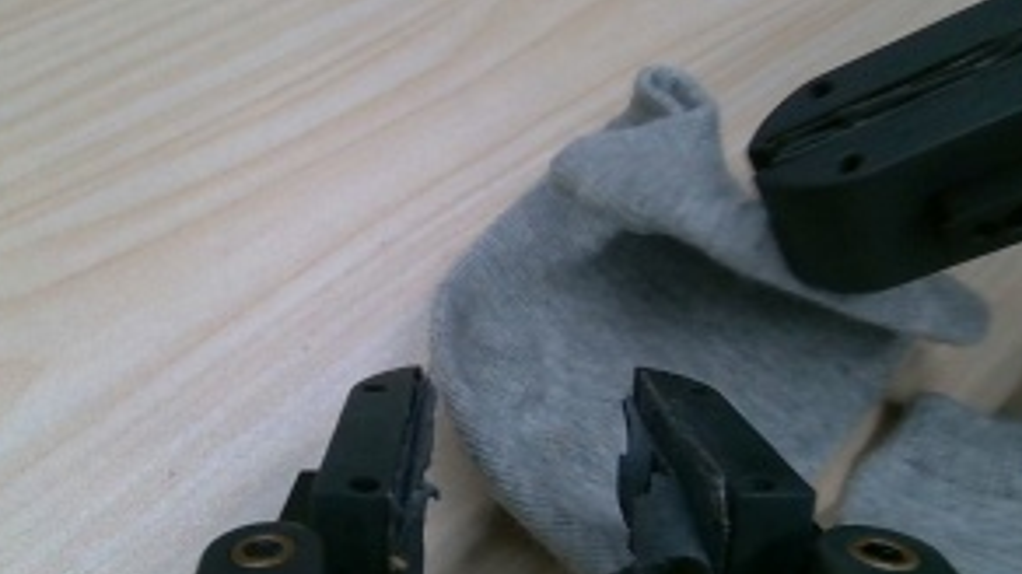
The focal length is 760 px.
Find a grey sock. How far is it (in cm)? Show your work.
Pixel: (621, 278)
Opposite edges: (530, 192), (812, 474)
Size in the image = √((812 - 530)² + (474 - 192)²) = 399 px
Real size ≈ 7.3 cm
Depth = focal length × real size / size in the image = 760 × 7.3 / 399 = 13.9 cm
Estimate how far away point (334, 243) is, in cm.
15.3
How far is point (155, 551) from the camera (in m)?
0.12
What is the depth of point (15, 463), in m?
0.12
